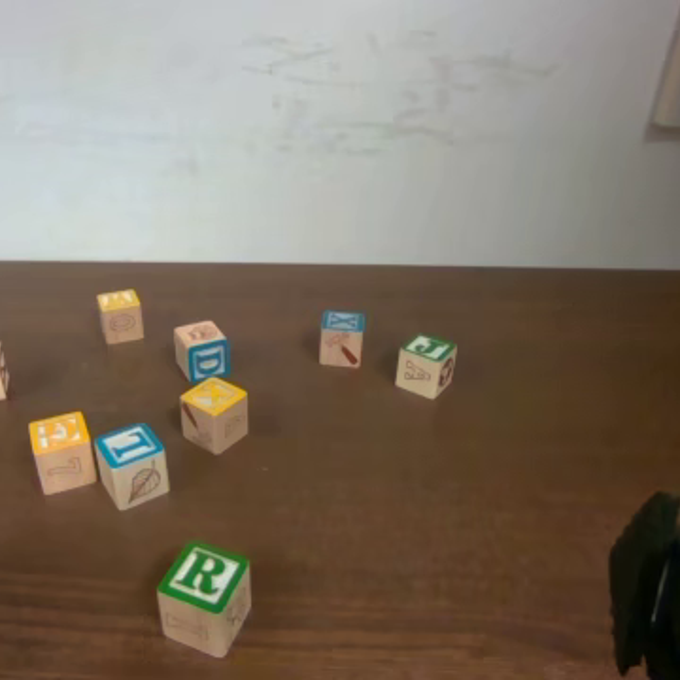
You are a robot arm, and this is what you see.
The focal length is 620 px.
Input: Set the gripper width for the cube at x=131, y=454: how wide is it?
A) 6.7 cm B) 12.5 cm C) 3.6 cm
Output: C)
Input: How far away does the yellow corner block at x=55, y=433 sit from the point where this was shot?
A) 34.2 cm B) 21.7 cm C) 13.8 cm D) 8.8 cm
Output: A)
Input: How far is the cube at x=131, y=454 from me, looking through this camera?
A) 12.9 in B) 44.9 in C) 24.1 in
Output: A)
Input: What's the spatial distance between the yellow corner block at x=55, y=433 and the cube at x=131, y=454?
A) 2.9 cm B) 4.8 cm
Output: B)
